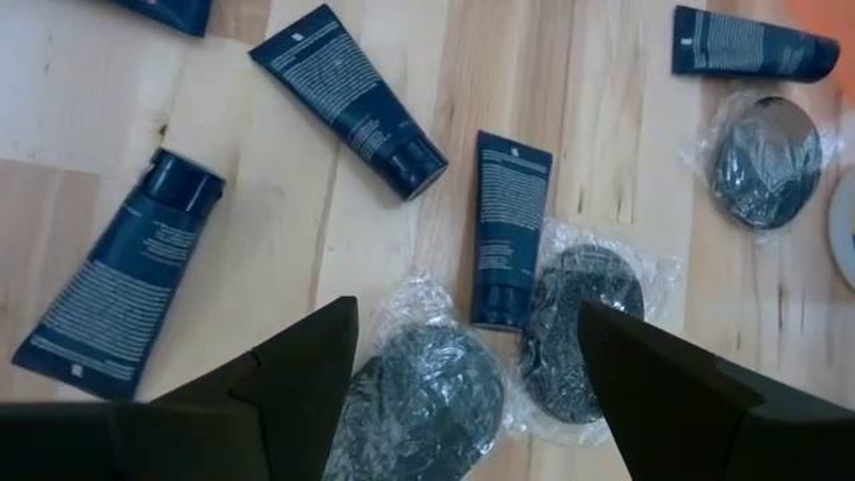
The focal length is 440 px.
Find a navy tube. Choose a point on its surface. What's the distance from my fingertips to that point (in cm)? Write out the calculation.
Where the fingertips would meet: pixel (470, 317), depth ≈ 10.9 cm
Navy tube: pixel (515, 166), depth ≈ 23.0 cm
Ahead = object depth - fingertip depth = 23.0 - 10.9 = 12.1 cm
Right of the fingertips ≈ 3.5 cm
Down from the fingertips ≈ -5.9 cm
Total distance = sqrt(ahead^2 + right^2 + down^2) = sqrt(12.1^2 + 3.5^2 + (-5.9)^2) = 13.9 cm
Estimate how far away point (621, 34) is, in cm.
26.8
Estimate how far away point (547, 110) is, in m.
0.248
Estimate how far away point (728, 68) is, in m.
0.276
